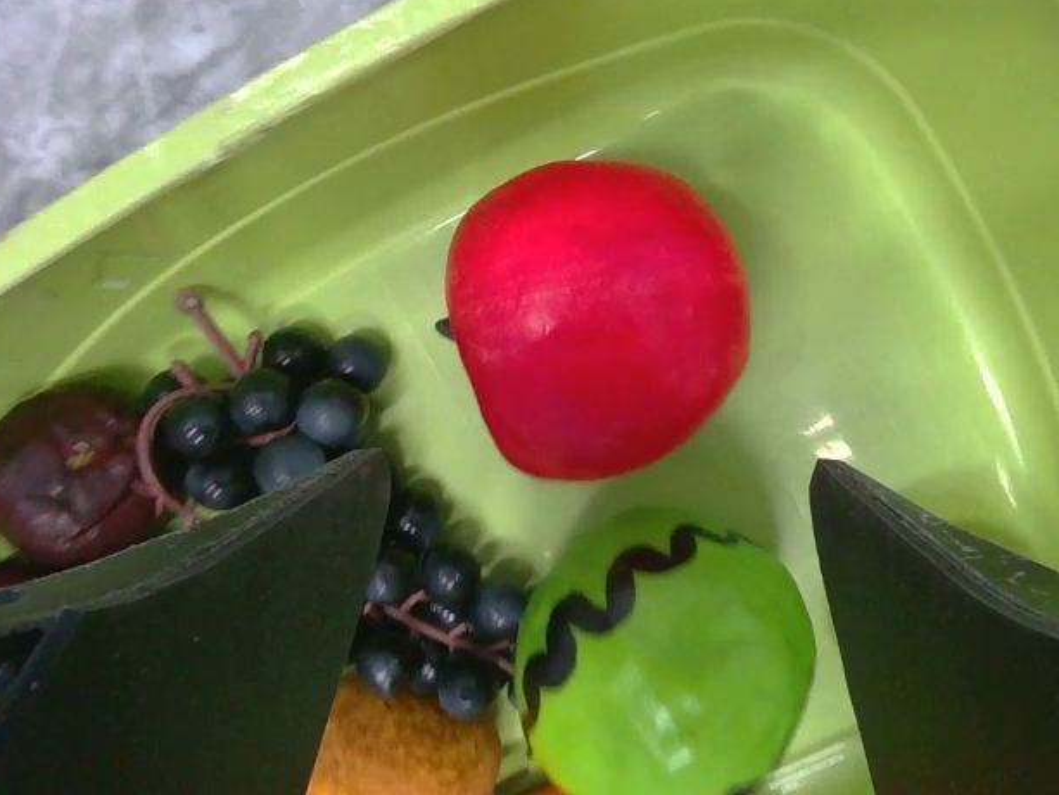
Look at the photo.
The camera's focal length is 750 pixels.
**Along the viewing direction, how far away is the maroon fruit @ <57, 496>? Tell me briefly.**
Its depth is about 20.2 cm.

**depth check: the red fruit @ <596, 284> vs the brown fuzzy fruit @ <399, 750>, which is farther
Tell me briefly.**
The brown fuzzy fruit, it's more distant.

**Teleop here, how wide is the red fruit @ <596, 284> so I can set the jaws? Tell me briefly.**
Best guess: 6.5 cm.

